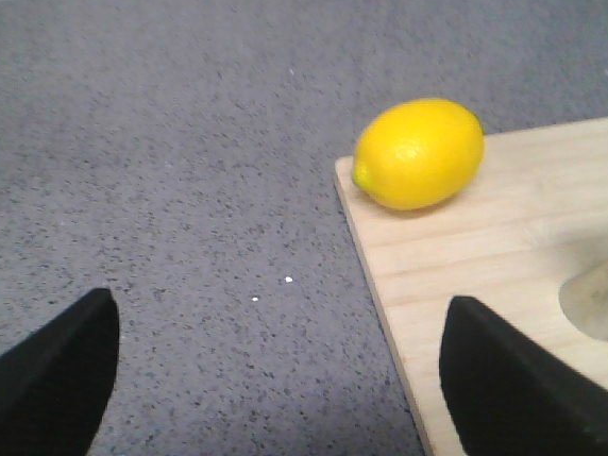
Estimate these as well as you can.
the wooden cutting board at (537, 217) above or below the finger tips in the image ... above
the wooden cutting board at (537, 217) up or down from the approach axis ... down
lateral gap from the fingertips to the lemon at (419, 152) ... right 79 mm
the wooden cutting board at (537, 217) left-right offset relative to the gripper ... right 163 mm
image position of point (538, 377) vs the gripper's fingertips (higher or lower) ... lower
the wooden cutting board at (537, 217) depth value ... 334 mm
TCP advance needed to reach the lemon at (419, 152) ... 185 mm
